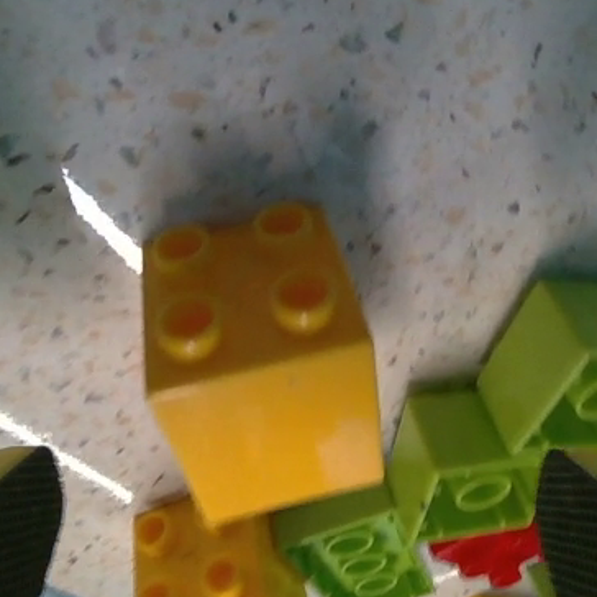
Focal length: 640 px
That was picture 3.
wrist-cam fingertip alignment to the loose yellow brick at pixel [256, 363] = left: 0.006m and up: 0.020m
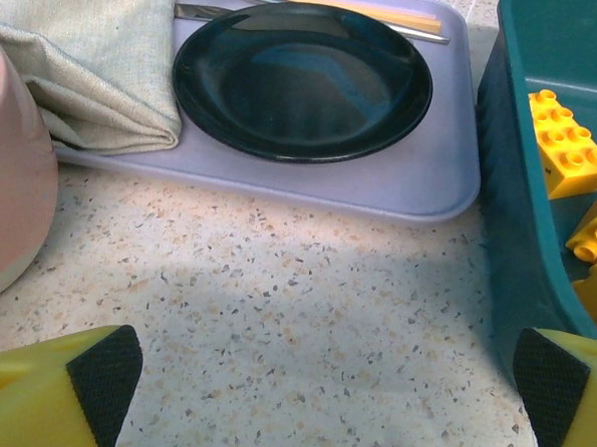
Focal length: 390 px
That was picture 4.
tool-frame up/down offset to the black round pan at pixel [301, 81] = up: 0.032m
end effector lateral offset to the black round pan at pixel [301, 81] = left: 0.017m
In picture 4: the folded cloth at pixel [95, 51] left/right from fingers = left: 0.140m
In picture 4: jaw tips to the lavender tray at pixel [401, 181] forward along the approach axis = 0.122m
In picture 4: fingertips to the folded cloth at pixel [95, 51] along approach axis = 0.179m
